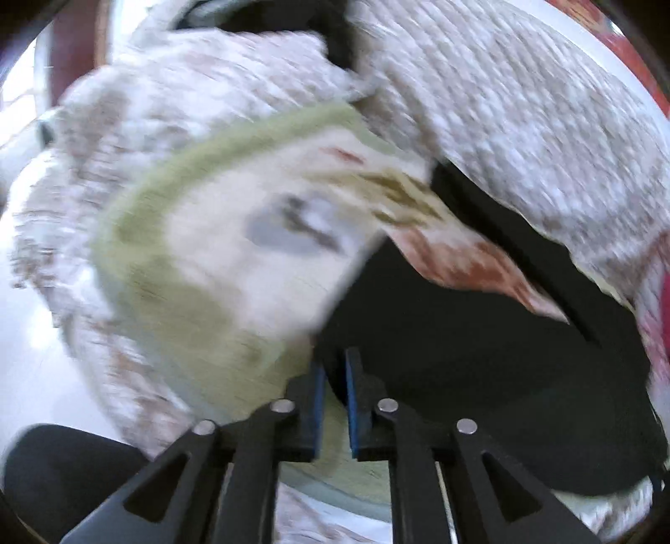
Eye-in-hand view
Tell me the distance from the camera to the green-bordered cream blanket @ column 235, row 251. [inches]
I'd estimate 6.6 inches.
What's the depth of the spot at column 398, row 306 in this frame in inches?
It's roughly 6.6 inches from the lens.
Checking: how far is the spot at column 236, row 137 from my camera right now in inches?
Roughly 7.9 inches from the viewpoint.
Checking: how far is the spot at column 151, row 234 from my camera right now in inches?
It's 5.7 inches away.
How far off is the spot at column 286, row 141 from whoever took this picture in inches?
Approximately 10.3 inches.
